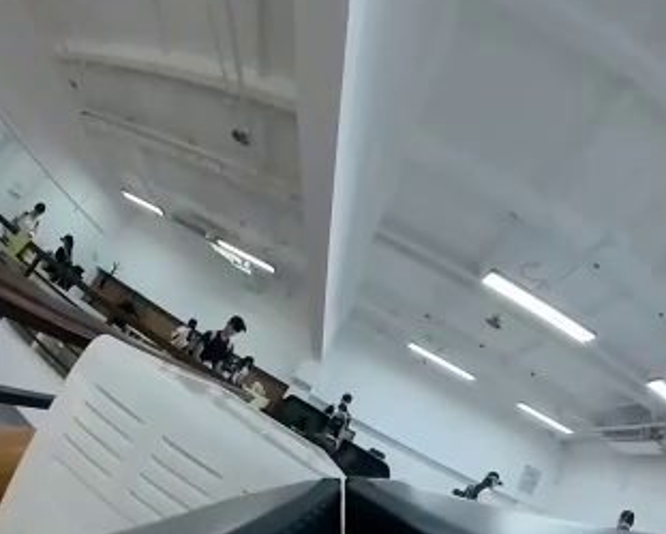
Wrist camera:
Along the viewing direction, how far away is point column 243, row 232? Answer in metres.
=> 6.0m
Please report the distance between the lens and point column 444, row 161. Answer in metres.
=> 3.1m
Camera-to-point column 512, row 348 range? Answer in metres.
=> 4.7m
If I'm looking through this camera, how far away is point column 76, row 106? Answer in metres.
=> 4.8m
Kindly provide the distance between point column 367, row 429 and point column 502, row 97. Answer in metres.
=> 5.0m
